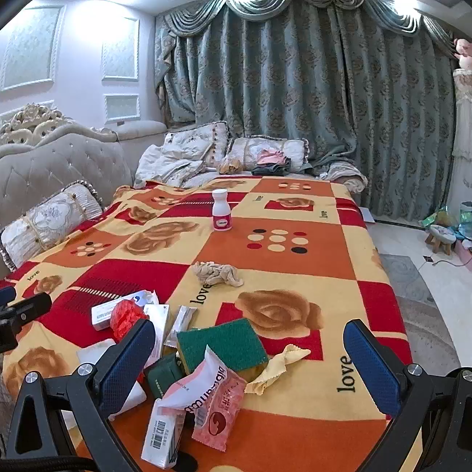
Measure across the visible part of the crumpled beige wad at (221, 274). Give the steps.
Real size ≈ 7.8 cm
Edge pixels: (194, 274), (237, 275)
Size in pixels = √((237 - 194)² + (275 - 274)²) = 43 px
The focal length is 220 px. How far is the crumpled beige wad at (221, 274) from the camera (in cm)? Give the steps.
Depth = focal length · real size / size in pixels = 220 · 7.8 / 43 = 39.9 cm
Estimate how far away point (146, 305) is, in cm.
33.3
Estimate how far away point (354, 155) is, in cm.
162.4
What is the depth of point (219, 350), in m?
0.246
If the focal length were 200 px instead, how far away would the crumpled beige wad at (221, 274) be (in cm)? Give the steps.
Depth = focal length · real size / size in pixels = 200 · 7.8 / 43 = 36.3 cm
